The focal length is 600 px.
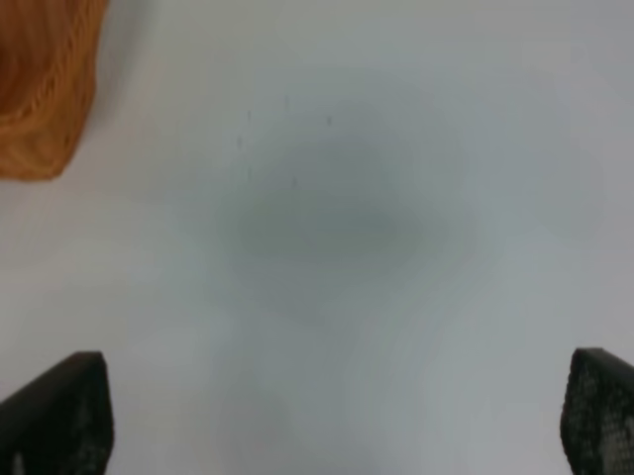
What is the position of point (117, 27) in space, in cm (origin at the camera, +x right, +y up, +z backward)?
(-18.0, 18.8, -54.2)

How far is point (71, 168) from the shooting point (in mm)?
462

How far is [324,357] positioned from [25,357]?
0.19m

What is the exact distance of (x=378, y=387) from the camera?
0.38 metres

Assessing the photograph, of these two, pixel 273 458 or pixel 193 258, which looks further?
pixel 193 258

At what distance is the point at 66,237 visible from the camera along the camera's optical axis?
430 millimetres

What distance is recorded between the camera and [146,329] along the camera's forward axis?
15.57 inches

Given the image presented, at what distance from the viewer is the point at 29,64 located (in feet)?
1.68

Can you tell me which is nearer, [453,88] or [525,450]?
[525,450]

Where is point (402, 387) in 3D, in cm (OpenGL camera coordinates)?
(5.2, -9.3, -37.9)

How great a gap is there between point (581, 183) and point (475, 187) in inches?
3.19

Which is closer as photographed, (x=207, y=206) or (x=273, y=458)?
(x=273, y=458)

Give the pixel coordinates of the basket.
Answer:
[40,89]

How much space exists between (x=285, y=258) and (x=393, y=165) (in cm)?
11.7

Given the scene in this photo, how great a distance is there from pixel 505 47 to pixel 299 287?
29.7 centimetres

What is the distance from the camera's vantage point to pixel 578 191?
1.507 feet

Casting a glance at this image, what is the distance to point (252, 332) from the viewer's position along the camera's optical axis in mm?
396

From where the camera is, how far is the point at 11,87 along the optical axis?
1.634 feet
